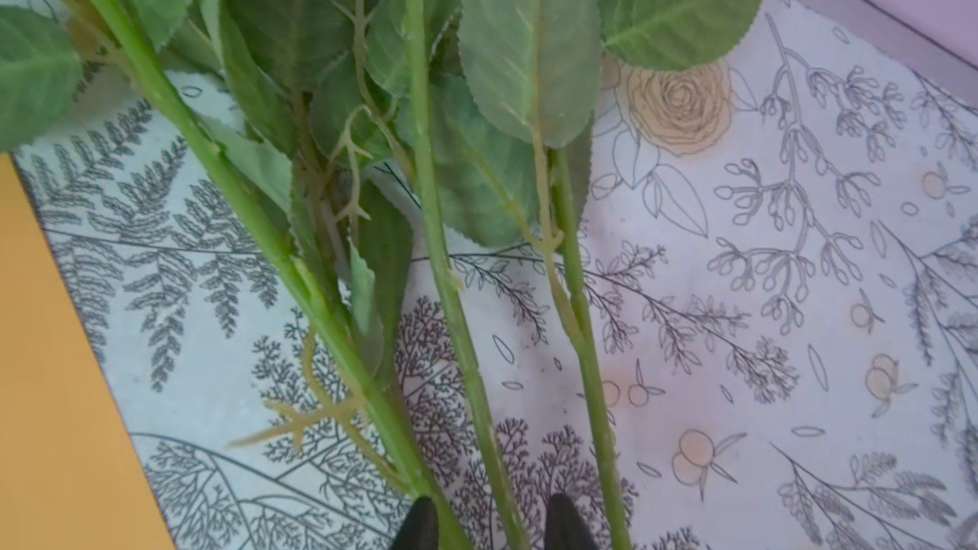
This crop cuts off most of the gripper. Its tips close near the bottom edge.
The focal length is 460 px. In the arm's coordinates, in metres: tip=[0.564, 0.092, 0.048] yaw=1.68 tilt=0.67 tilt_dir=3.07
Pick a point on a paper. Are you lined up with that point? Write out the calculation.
Paper: pixel (870, 285)
Where the gripper would land if lowered straight down: (469, 485)
Gap right in the picture ~ 0.133 m
Gap up in the picture ~ 0.055 m
Picture right, in the arm's axes = (cos(yaw), sin(yaw)) = (cos(1.68), sin(1.68)) = (-0.109, 0.994)
Picture up, in the arm's axes = (-sin(yaw), cos(yaw)) = (-0.994, -0.109)
Move = gap right * picture right + gap up * picture up = 0.133 * (-0.109, 0.994) + 0.055 * (-0.994, -0.109) = (-0.069, 0.126) m
Goal = tip + move = (0.564, 0.092) + (-0.069, 0.126) = (0.495, 0.218) m
Length of the move = sqrt((-0.069)**2 + 0.126**2) = 0.144 m
Lined up (within 0.02 m)? 0.144 >= 0.02, so no
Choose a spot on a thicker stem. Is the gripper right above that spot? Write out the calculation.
Thicker stem: pixel (469, 370)
Where the gripper would land if lowered straight down: (469, 485)
Gap right in the picture ~ -0.002 m
Gap up in the picture ~ 0.029 m
Picture right, in the arm's axes = (cos(yaw), sin(yaw)) = (cos(1.68), sin(1.68)) = (-0.109, 0.994)
Picture up, in the arm's axes = (-sin(yaw), cos(yaw)) = (-0.994, -0.109)
Move = gap right * picture right + gap up * picture up = -0.002 * (-0.109, 0.994) + 0.029 * (-0.994, -0.109) = (-0.029, -0.005) m
Goal = tip + move = (0.564, 0.092) + (-0.029, -0.005) = (0.535, 0.087) m
Length of the move = sqrt((-0.029)**2 + (-0.005)**2) = 0.029 m
Lined up (within 0.02 m)? 0.029 >= 0.02, so no
